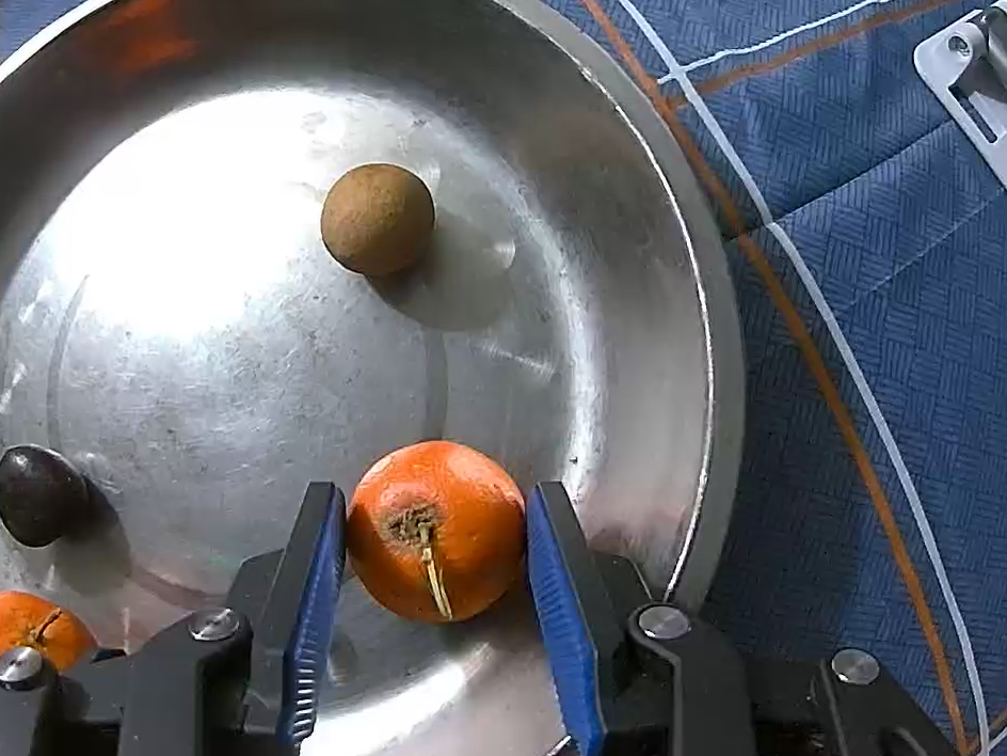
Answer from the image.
Question: Which direction word would mislead someone about where the brown round fruit near (374,223) is relative to the dark round fruit near (43,498), left or right?
Answer: left

Question: If a pointer landed on the brown round fruit near (374,223) when it was meant for the dark round fruit near (43,498), which direction would correct it, left or right?
Answer: left

Question: Were the photo printed and hung upside down on a wall, which of the dark round fruit near (43,498) or the brown round fruit near (374,223) would be seen nearer the ceiling?
Answer: the dark round fruit

Question: On a centred gripper, which side is a bumper pad against the steel pan near (108,277) least needed, right or left?
Answer: right

Question: In photo terms, if a rope tied to the steel pan near (108,277) is pulled leftwards, does the steel pan near (108,277) move away from the centre or toward the centre?
Answer: away from the centre

